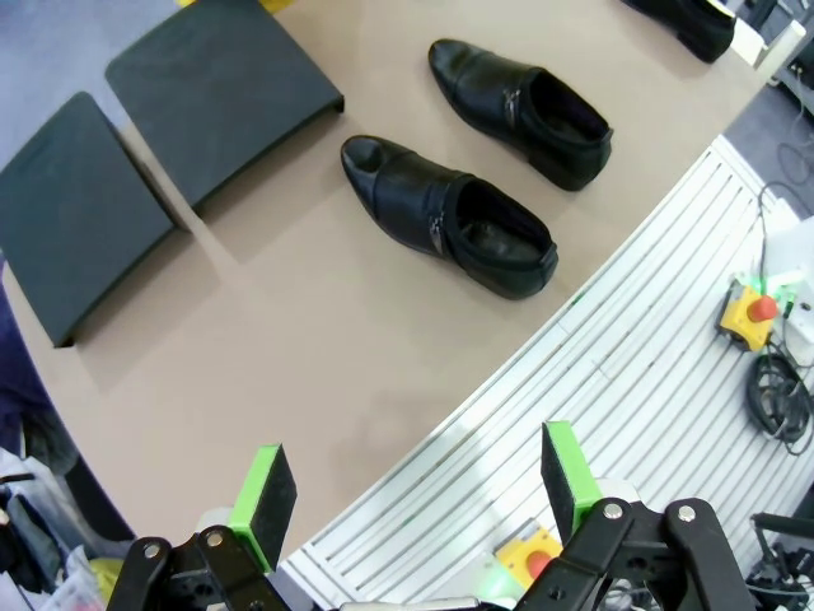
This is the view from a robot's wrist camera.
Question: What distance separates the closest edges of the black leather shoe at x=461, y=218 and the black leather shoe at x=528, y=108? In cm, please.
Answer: About 8.8 cm

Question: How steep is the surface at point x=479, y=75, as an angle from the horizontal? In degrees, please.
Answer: About 33 degrees

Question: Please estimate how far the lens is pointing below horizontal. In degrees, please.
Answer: About 79 degrees

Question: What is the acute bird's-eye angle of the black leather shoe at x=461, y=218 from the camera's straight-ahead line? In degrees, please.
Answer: About 52 degrees

